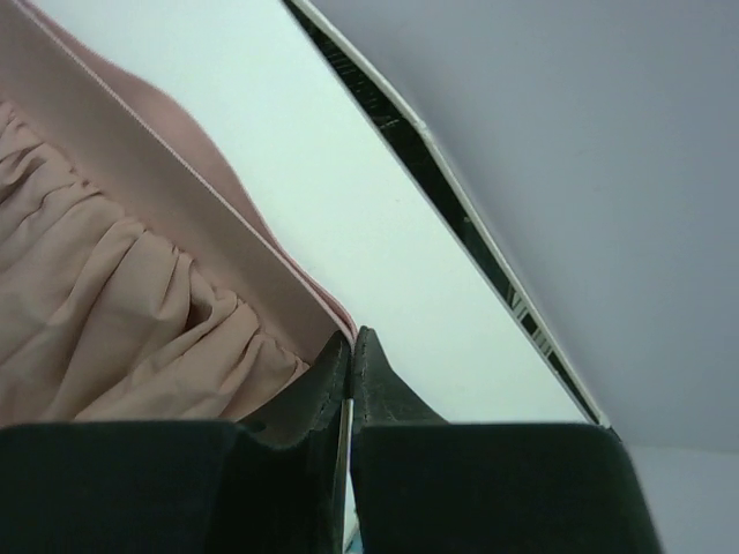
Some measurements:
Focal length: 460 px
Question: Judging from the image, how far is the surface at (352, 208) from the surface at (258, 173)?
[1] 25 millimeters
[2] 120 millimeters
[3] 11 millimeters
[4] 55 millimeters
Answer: 2

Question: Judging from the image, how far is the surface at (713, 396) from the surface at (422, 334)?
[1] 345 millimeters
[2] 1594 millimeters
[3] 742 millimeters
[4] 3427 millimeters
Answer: 1

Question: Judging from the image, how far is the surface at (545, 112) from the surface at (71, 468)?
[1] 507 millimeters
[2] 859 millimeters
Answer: 1

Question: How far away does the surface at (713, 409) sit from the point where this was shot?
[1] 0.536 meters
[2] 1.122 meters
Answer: 1

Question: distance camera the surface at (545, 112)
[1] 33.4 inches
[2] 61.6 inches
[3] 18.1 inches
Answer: 3

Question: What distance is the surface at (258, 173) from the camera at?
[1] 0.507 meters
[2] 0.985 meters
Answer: 1

